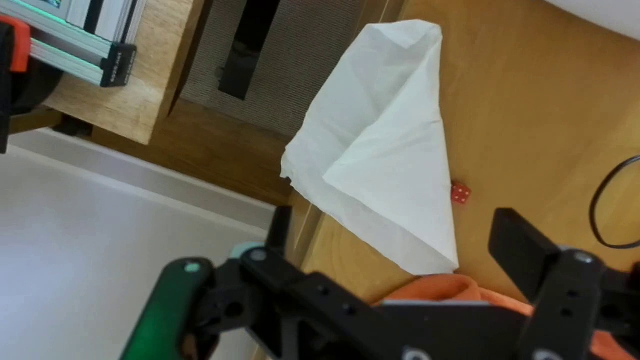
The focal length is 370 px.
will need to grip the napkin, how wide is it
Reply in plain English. 14.4 cm or so.
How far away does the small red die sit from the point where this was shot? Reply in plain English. About 33.5 cm.
